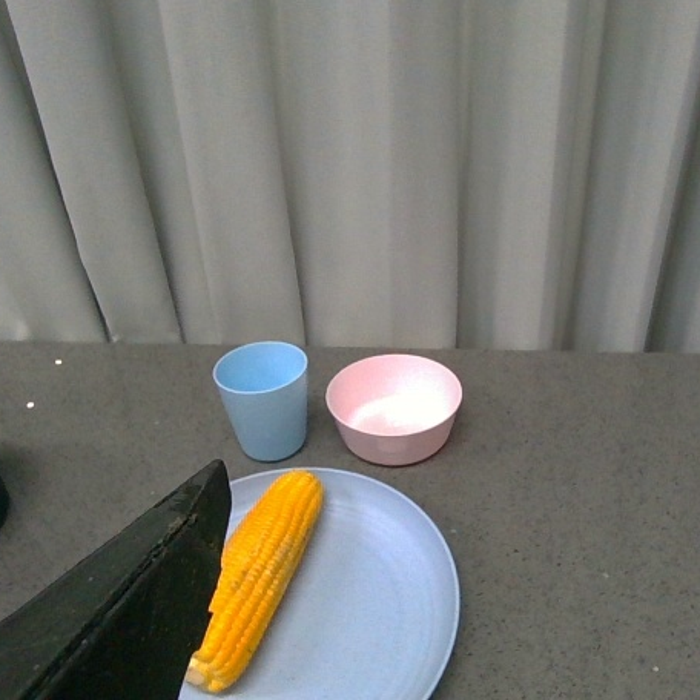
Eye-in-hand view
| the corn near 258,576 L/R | left |
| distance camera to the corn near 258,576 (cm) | 37.3 |
